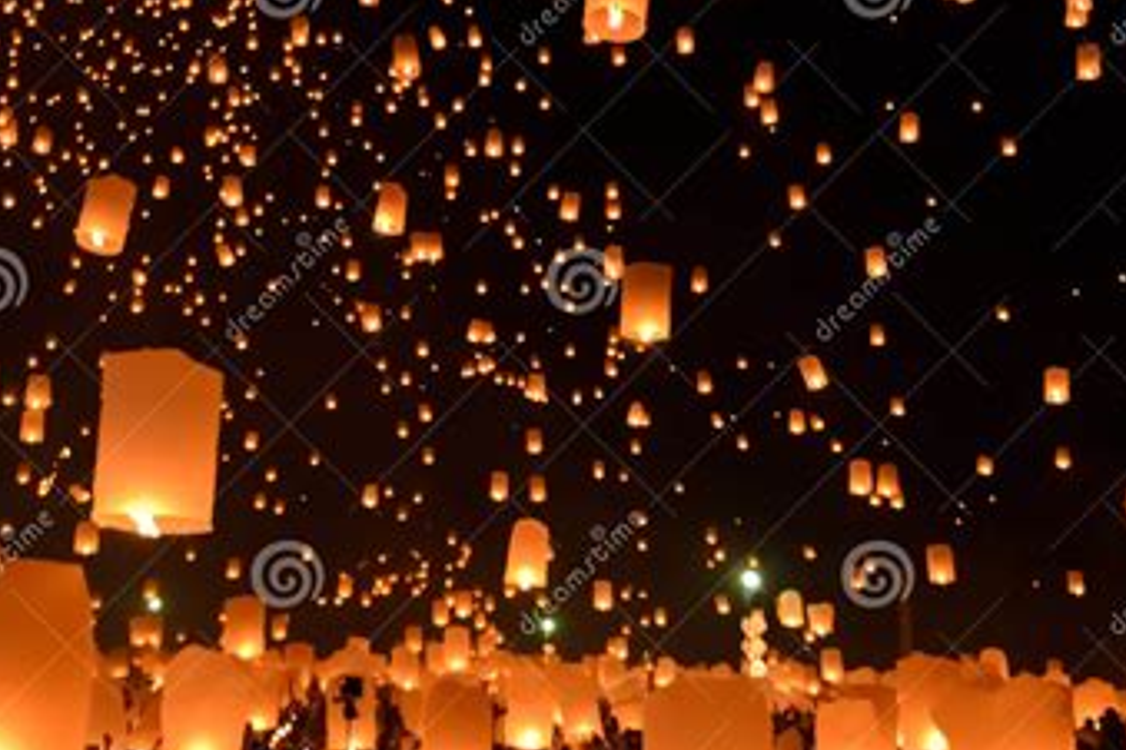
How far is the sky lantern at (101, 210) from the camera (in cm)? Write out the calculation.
Opposite edges: (115, 174), (95, 255)
Actual size ≈ 39.8 cm
Size in the image = √((115 − 95)² + (255 − 174)²) = 83 px
Focal length ≈ 1610 px
Depth = focal length × actual size ÷ size in the image = 1610 × 39.8 ÷ 83 = 772.0 cm
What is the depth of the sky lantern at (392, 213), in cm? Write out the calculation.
Opposite edges: (392, 181), (387, 237)
Actual size ≈ 35.9 cm
Size in the image = √((392 − 387)² + (237 − 181)²) = 56 px
Depth = focal length × actual size ÷ size in the image = 1610 × 35.9 ÷ 56 = 1032.1 cm
